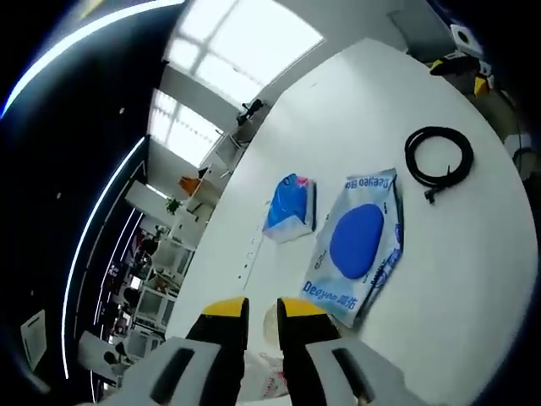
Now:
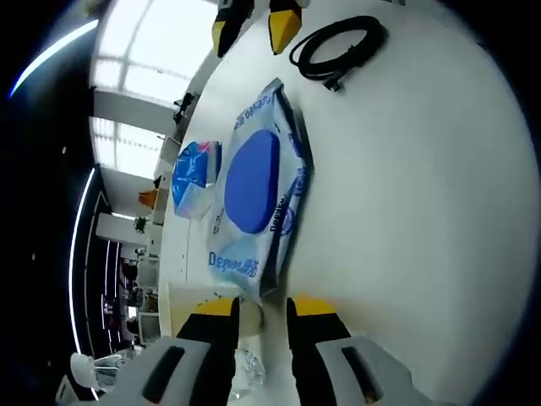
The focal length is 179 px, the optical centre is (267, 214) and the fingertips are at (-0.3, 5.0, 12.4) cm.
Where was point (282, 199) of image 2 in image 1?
[382, 265]
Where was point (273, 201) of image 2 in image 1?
[371, 262]
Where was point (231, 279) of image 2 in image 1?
[328, 306]
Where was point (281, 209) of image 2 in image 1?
[379, 271]
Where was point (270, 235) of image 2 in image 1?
[369, 286]
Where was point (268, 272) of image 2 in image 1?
[361, 308]
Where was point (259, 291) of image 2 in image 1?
[353, 319]
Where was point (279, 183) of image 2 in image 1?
[378, 251]
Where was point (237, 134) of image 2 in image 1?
[348, 195]
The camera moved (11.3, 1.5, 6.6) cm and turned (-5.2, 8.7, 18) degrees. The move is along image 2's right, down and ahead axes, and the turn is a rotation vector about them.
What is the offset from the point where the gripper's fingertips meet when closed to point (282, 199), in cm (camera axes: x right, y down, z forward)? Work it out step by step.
Same point in image 1: (382, 265)
Lens distortion: too large to triangulate
Depth ≈ 14.4 cm
Right of the camera = (x − centre x) × depth / focal length = (282 − 267) × 14.4 / 179 = 1.2 cm
Down from the camera = (y − centre y) × depth / focal length = (199 − 214) × 14.4 / 179 = -1.2 cm
From the fingertips = (right, down, depth) − fingertips = (1.2, -1.2, 14.4) − (-0.3, 5.0, 12.4) = (1.5, -6.2, 2.0) cm
Between the fingers? no
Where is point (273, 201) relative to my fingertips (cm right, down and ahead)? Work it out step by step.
Same point in image 1: (371, 262)
Lens distortion: too large to triangulate
Depth ≈ 15.8 cm
Right of the camera = (x − centre x) × depth / focal length = (273 − 267) × 15.8 / 179 = 0.5 cm
Down from the camera = (y − centre y) × depth / focal length = (201 − 214) × 15.8 / 179 = -1.1 cm
From the fingertips = (right, down, depth) − fingertips = (0.5, -1.1, 15.8) − (-0.3, 5.0, 12.4) = (0.8, -6.1, 3.4) cm
Between the fingers? no
